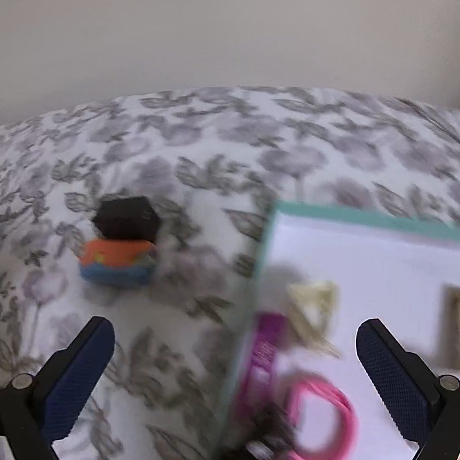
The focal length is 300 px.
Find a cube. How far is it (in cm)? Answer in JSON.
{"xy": [128, 218], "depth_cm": 23.7}
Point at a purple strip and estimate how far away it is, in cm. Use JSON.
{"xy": [264, 355], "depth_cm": 18.8}
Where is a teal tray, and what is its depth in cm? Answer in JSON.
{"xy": [386, 218], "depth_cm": 21.7}
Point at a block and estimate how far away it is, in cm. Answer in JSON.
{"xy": [116, 263], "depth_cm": 23.8}
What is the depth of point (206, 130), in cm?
35.3
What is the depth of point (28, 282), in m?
0.26
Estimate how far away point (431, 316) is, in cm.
18.9
